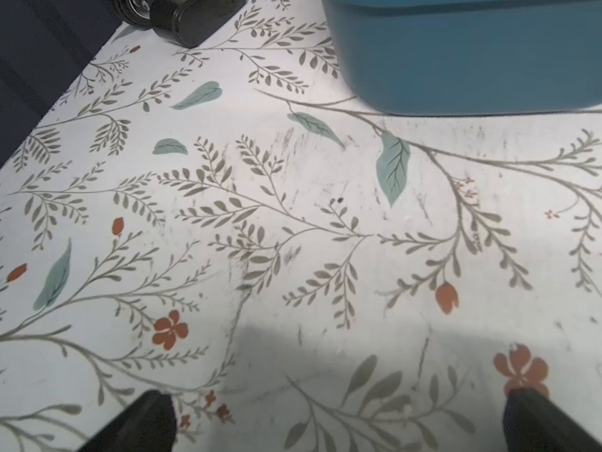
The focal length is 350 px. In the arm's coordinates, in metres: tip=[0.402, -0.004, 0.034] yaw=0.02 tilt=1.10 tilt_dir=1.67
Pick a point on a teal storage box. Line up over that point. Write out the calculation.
Teal storage box: pixel (500, 4)
Where the gripper would land: (347, 415)
Error right in the picture ~ 0.063 m
Error up in the picture ~ 0.103 m
Picture right, in the arm's axes = (cos(yaw), sin(yaw)) = (cos(0.02), sin(0.02)) = (1.000, 0.020)
Picture up, in the arm's axes = (-sin(yaw), cos(yaw)) = (-0.020, 1.000)
Move = error right * picture right + error up * picture up = 0.063 * (1.000, 0.020) + 0.103 * (-0.020, 1.000) = (0.061, 0.104) m
Target = tip + move = (0.402, -0.004) + (0.061, 0.104) = (0.463, 0.100) m
Length of the move = sqrt(0.061**2 + 0.104**2) = 0.121 m
Already lined up (within 0.02 m)? 0.121 >= 0.02, so no
